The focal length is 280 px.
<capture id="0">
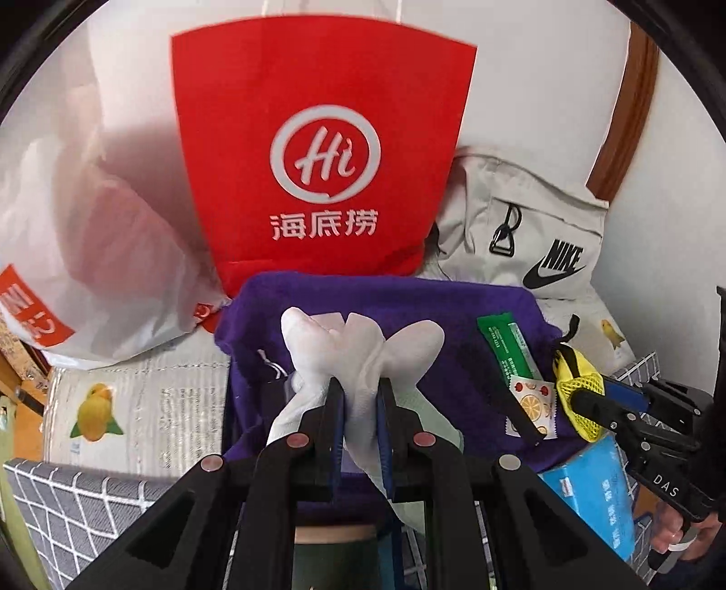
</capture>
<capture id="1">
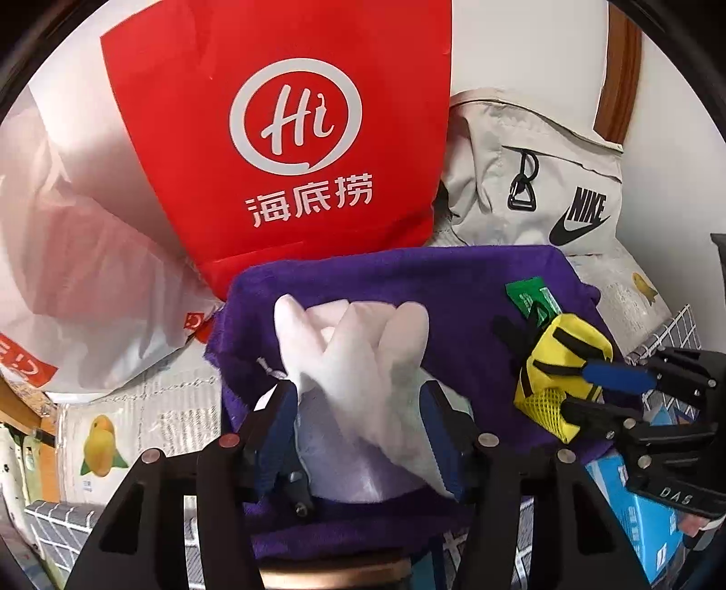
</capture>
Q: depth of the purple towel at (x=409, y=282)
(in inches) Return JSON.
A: {"result_in": 9.8}
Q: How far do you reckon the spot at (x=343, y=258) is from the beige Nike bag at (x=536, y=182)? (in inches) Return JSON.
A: {"result_in": 8.4}
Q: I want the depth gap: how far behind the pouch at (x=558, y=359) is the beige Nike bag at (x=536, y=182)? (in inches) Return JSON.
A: {"result_in": 1.2}
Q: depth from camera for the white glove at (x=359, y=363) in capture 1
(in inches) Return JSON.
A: {"result_in": 4.8}
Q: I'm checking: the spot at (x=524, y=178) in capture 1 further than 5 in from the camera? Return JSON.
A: {"result": true}
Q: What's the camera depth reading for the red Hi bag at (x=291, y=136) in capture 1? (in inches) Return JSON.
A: {"result_in": 5.9}
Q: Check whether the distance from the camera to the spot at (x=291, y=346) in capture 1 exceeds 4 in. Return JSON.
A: {"result": true}
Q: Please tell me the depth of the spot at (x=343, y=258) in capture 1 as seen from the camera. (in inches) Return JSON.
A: {"result_in": 9.2}
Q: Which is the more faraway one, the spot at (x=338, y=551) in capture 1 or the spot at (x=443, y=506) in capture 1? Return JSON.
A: {"result": "spot at (x=443, y=506) in capture 1"}
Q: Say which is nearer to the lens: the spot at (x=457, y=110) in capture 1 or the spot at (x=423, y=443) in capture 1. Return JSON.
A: {"result": "spot at (x=423, y=443) in capture 1"}
